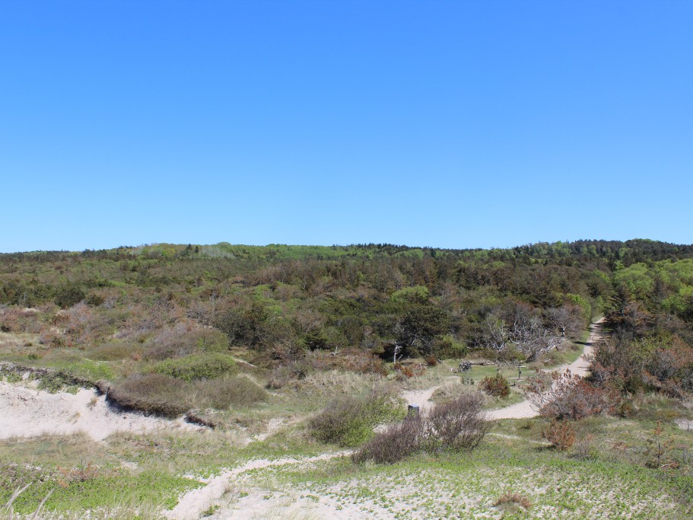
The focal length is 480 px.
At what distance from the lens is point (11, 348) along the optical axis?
27.6 metres

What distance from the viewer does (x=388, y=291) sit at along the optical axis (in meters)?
55.5

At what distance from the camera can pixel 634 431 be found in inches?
647

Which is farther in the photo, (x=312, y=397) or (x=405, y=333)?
(x=405, y=333)

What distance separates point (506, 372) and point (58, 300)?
3856 cm

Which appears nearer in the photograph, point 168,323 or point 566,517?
point 566,517

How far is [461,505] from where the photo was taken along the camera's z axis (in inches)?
375

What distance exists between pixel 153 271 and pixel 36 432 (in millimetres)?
51844

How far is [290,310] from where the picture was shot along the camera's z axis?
141 feet

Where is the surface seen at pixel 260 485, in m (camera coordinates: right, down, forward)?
(-2.10, 5.51, 11.66)

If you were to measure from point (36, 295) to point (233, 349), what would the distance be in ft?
75.9

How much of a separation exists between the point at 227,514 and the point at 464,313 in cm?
3439

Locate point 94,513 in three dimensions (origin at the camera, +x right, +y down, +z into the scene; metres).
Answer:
(-4.69, 4.73, 8.94)

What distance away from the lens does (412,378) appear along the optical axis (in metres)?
25.9

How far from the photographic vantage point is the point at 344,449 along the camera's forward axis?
15.8 metres

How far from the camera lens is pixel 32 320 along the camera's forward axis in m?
35.2

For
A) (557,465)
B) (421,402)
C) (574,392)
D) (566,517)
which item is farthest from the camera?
(421,402)

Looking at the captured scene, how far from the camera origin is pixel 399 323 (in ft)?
112

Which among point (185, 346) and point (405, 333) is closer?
point (185, 346)

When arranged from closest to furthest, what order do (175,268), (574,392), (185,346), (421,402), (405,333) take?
(574,392) < (421,402) < (185,346) < (405,333) < (175,268)

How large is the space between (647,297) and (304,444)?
46265 mm

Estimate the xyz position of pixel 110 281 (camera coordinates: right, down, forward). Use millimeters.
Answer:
(-27837, 2544, 56610)

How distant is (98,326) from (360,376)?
2059 centimetres
